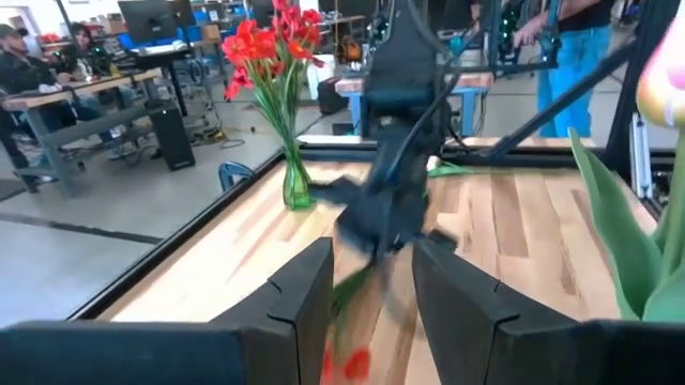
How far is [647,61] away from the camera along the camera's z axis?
58.1cm

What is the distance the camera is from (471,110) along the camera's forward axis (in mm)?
1802

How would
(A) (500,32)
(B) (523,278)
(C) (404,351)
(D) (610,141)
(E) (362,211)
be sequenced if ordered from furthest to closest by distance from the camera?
1. (A) (500,32)
2. (D) (610,141)
3. (B) (523,278)
4. (C) (404,351)
5. (E) (362,211)

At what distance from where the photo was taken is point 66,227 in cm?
265.3

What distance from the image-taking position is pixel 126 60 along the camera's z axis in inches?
139.98

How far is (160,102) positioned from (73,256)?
73.87 inches

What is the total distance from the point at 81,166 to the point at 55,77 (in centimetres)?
90.5

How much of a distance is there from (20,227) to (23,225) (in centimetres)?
4.0

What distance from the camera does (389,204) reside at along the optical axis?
11.74 inches

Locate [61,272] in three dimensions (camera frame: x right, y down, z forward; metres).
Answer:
(-1.766, 0.474, 2.135)

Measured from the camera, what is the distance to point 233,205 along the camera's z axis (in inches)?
28.18

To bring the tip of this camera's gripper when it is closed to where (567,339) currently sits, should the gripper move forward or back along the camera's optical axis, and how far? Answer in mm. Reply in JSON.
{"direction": "back", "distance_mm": 65}

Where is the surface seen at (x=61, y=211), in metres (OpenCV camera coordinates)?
(-2.393, 0.128, 2.892)

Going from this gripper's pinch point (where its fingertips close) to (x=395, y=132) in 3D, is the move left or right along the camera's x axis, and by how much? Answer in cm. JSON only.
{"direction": "right", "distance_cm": 3.8}

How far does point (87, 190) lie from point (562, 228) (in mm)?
3869

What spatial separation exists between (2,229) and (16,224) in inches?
3.51

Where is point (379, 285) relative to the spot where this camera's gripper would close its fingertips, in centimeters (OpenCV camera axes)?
(3.6, 10.1, 35.9)

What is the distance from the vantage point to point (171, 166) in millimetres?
3489

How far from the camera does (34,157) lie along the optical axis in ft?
10.446

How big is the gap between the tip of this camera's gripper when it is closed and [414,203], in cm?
20.0

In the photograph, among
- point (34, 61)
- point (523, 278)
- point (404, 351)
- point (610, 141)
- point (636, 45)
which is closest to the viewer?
point (404, 351)

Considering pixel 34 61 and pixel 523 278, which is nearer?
pixel 523 278

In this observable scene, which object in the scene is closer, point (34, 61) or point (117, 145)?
point (34, 61)

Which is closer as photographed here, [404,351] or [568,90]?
[404,351]

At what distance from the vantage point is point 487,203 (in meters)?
0.621

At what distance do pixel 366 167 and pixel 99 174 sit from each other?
3.807m

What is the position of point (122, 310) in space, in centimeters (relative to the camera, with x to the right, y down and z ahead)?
(-30.8, 15.9, 47.4)
